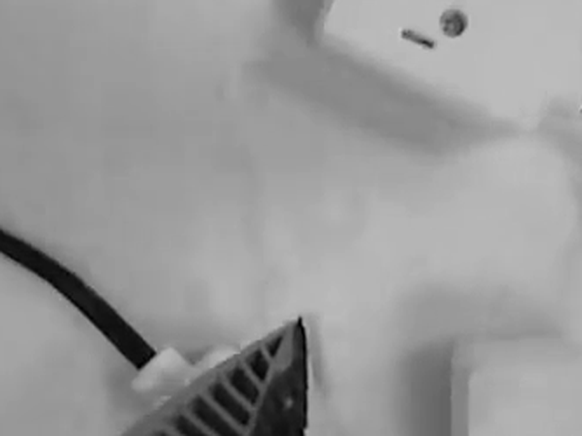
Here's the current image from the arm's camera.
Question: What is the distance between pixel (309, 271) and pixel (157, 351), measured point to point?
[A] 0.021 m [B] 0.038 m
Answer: B

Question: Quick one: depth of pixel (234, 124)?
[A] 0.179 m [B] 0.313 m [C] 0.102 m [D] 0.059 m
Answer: A

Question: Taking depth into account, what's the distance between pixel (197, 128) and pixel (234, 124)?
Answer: 0.008 m

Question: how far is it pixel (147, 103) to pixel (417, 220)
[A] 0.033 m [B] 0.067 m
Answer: B

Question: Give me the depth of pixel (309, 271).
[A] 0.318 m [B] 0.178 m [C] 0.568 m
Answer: B

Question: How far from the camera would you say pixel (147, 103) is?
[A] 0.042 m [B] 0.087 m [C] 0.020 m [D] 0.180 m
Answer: D

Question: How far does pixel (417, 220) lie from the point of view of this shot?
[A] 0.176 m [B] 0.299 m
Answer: A

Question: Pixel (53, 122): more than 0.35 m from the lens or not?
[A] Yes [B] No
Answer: B

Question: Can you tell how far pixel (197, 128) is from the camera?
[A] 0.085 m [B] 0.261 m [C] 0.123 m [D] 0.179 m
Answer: D

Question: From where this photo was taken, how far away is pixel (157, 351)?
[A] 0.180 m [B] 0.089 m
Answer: A

